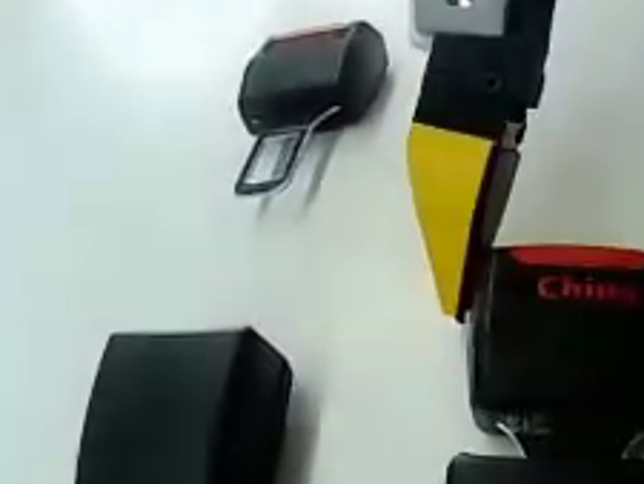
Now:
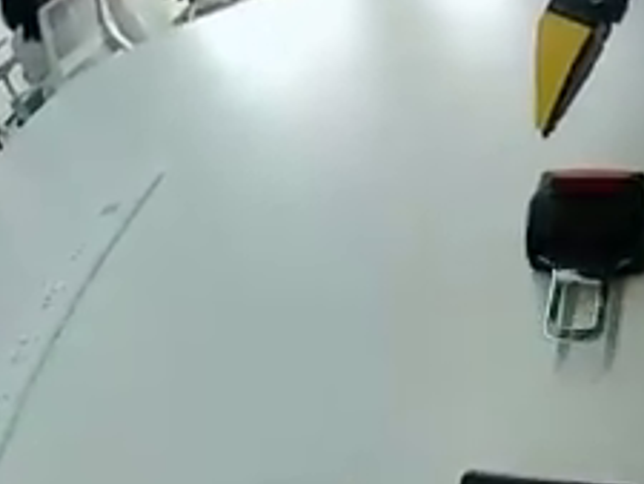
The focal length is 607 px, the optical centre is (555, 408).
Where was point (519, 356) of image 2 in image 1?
[213, 225]
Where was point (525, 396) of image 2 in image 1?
[209, 264]
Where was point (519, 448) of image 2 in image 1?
[194, 317]
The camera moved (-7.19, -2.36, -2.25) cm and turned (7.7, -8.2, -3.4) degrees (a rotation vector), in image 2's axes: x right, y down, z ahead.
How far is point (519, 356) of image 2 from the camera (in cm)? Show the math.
Match in image 1: (213, 225)
Lens distortion: too large to triangulate
Depth ≈ 21.6 cm
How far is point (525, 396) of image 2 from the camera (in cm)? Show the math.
Match in image 1: (209, 264)
Lens distortion: too large to triangulate
Depth ≈ 20.7 cm
